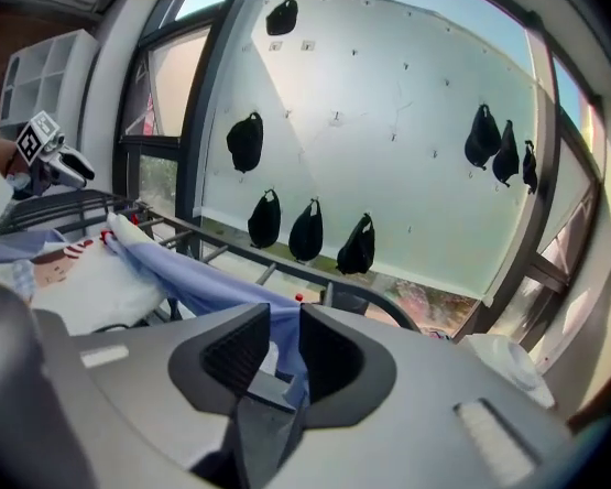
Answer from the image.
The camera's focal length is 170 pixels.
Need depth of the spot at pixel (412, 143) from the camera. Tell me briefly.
The camera is 50.5 centimeters from the spot at pixel (412, 143).
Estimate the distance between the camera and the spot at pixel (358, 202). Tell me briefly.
Looks like 62.6 centimeters.
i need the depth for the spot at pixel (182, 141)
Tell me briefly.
The depth is 55.3 centimeters.
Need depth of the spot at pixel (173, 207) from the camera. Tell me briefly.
The depth is 84.1 centimeters.
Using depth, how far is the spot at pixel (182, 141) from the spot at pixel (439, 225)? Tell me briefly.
That's roughly 119.9 centimeters.
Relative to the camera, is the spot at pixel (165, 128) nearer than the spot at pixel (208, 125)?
no
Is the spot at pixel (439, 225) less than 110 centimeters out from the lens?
yes
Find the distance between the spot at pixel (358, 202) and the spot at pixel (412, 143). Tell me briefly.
About 30.8 centimeters apart.
